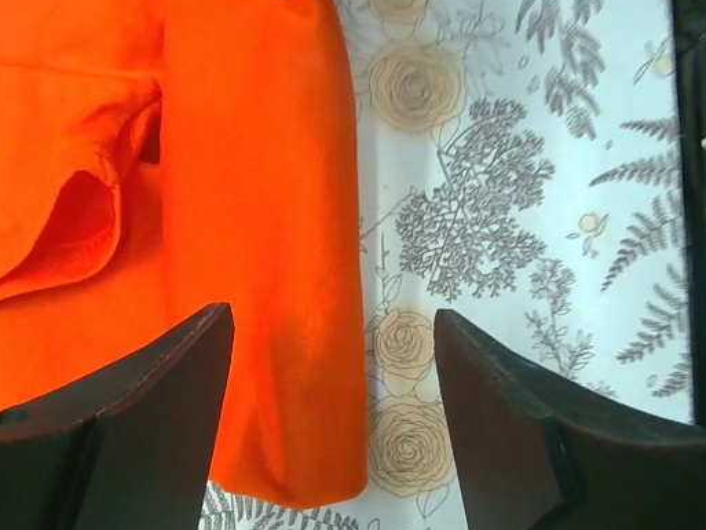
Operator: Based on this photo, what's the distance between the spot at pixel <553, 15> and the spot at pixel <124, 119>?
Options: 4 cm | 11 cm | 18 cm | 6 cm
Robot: 18 cm
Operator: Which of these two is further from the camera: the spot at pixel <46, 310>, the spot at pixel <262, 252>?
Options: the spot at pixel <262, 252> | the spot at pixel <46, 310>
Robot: the spot at pixel <46, 310>
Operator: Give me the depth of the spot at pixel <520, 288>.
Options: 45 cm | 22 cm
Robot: 22 cm
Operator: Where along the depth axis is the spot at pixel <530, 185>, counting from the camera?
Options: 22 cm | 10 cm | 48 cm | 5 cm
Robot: 22 cm
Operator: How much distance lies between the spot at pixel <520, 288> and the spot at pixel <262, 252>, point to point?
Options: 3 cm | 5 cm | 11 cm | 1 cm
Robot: 11 cm
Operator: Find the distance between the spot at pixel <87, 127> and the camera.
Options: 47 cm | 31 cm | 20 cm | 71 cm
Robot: 20 cm
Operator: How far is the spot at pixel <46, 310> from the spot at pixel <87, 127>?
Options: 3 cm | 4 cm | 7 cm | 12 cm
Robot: 7 cm
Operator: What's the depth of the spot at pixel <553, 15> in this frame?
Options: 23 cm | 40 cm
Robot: 23 cm
